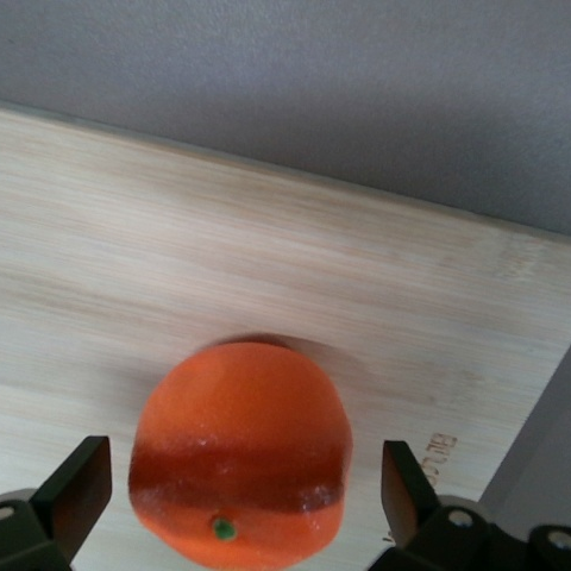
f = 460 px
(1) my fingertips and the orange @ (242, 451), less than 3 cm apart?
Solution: no
